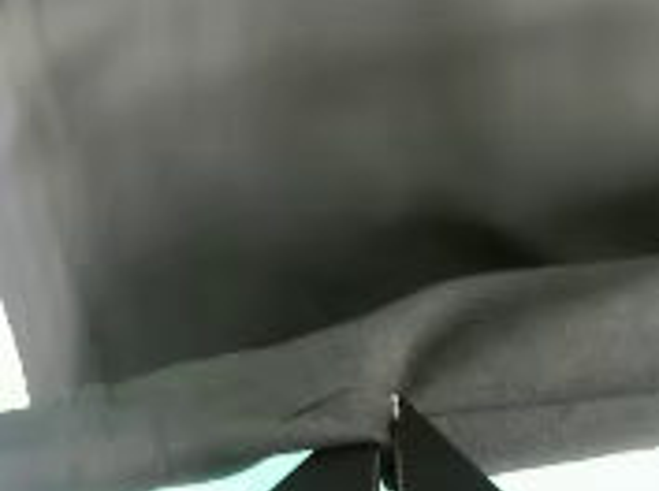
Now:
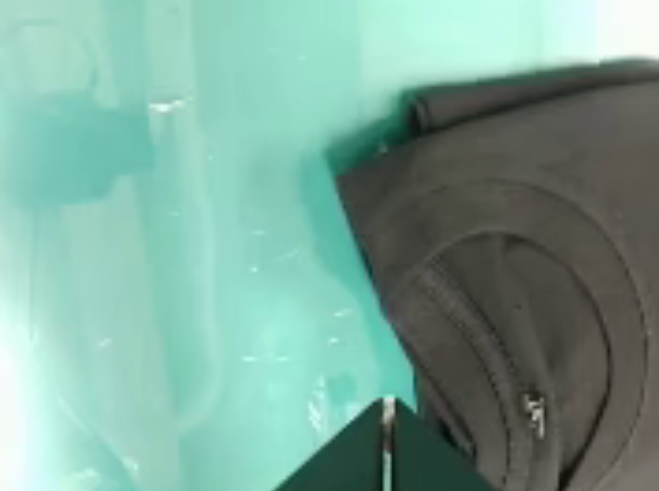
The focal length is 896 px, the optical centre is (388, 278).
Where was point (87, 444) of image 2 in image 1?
out of view
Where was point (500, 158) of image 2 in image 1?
out of view
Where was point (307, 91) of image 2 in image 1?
out of view
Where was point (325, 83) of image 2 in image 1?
out of view
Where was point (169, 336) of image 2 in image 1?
out of view
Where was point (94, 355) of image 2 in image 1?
out of view
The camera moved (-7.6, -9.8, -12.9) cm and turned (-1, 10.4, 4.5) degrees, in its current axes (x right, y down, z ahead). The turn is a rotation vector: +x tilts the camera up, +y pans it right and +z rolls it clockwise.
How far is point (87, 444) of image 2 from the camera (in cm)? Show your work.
Same point in image 1: out of view, so can't triangulate
Depth ≈ 32.5 cm
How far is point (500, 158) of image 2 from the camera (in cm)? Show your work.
Same point in image 1: out of view, so can't triangulate
Depth ≈ 32.9 cm
